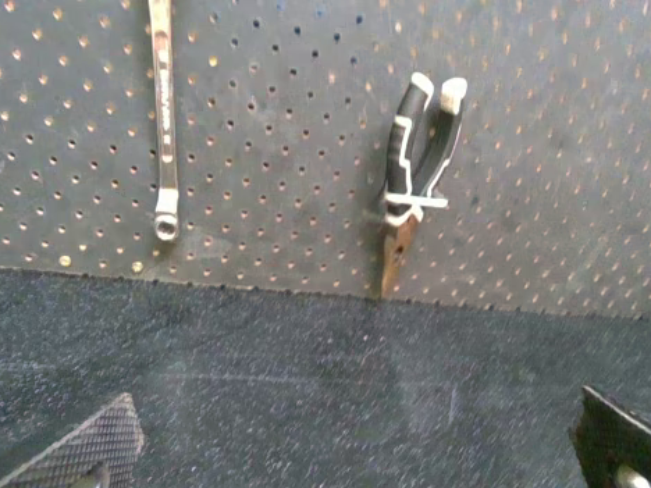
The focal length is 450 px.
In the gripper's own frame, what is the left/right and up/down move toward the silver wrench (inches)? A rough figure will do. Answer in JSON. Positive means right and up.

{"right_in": -5, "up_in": 2}

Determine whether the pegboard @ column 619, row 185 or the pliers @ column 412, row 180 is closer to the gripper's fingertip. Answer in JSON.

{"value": "pliers"}

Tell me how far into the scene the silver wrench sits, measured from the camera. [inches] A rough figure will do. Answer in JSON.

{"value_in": 11}

